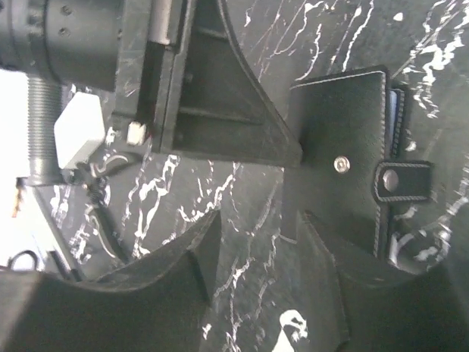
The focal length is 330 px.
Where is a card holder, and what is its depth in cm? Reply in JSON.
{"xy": [352, 177], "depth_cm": 18.0}
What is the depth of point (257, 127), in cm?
18.4
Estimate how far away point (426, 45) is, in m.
0.178
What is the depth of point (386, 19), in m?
0.193
